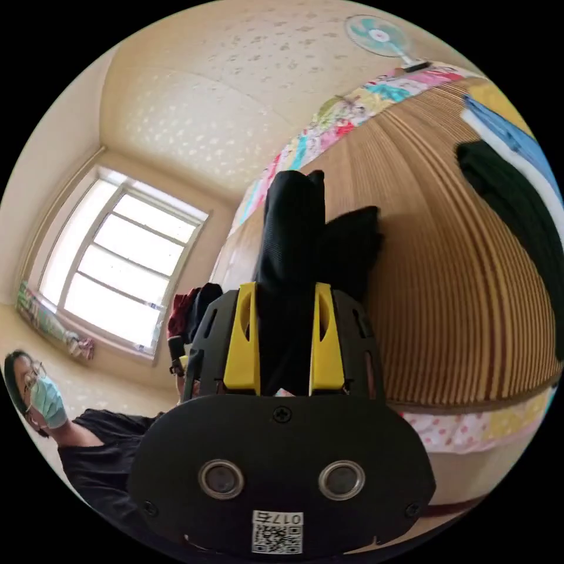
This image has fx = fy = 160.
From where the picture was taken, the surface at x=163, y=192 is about 1.73 m away.
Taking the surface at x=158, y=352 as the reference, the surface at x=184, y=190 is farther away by 0.31 m.
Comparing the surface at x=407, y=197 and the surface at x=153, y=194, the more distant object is the surface at x=153, y=194.
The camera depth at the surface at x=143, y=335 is 1.62 m.
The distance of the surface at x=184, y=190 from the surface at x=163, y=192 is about 0.33 m.
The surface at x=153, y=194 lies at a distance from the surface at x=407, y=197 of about 2.85 m.
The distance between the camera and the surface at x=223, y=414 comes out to 0.04 m.
